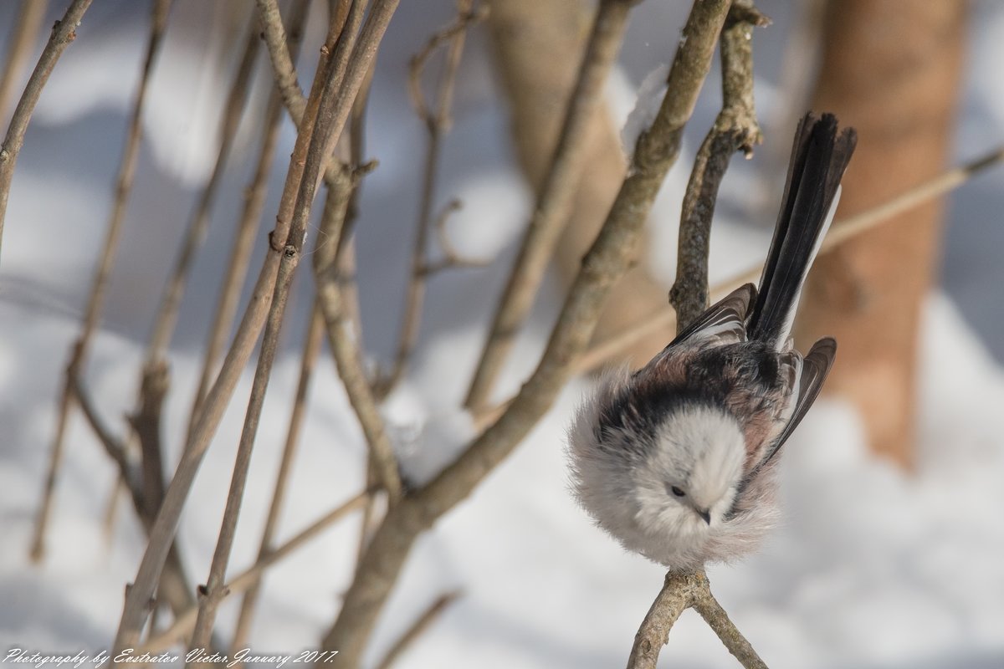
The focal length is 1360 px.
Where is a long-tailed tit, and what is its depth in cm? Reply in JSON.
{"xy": [717, 395], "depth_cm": 35.4}
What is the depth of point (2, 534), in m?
0.521
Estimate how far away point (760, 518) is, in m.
0.358
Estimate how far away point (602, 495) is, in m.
0.349
